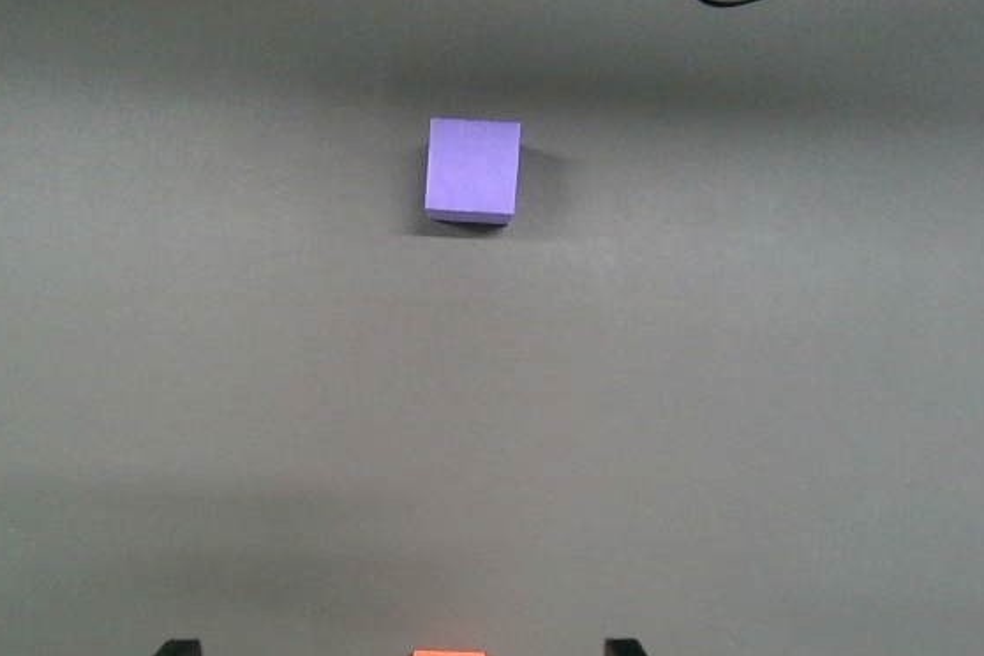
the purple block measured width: 0.06 meters
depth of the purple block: 0.46 meters
